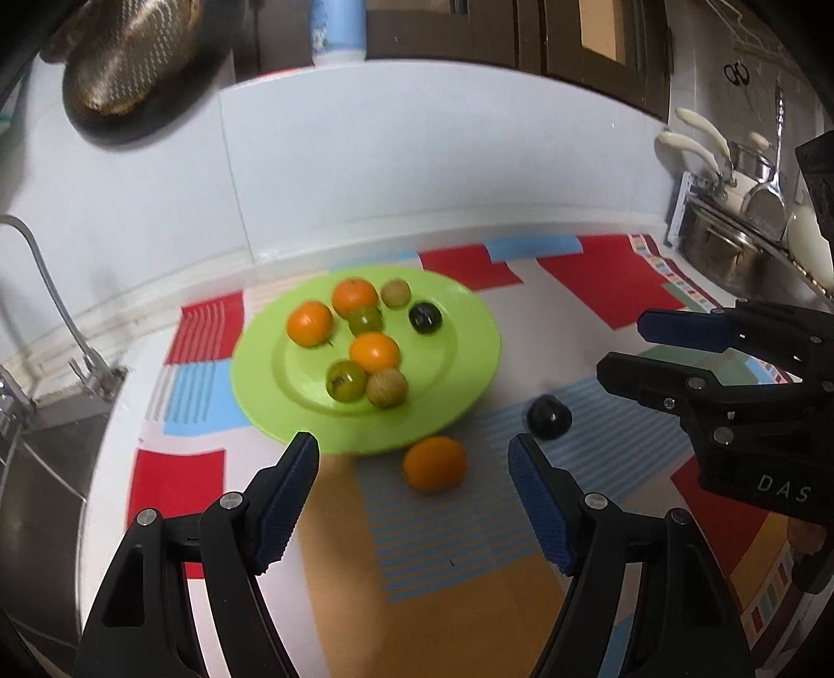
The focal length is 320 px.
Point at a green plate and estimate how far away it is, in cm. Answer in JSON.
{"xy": [459, 334], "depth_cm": 25.6}
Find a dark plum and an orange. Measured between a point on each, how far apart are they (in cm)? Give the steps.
Dark plum: pixel (549, 416), depth ≈ 18.1 cm
Orange: pixel (434, 463), depth ≈ 16.0 cm
Gap in the image plane ≈ 7.4 cm
Depth gap = 18.1 − 16.0 = 2.1 cm
Distance = √(gap in the image plane² + depth gap²) = √(7.4² + 2.1²) = 7.7 cm
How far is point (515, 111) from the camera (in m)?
0.281
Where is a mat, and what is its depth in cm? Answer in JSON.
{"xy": [469, 574], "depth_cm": 13.5}
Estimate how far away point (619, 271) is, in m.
0.359
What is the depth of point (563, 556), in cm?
6.1
